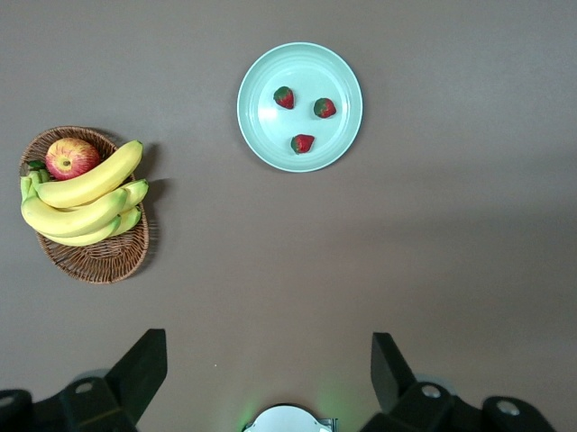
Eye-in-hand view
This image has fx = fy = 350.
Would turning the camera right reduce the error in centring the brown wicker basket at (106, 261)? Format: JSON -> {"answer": "no"}
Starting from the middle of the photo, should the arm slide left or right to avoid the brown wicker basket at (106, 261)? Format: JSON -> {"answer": "right"}
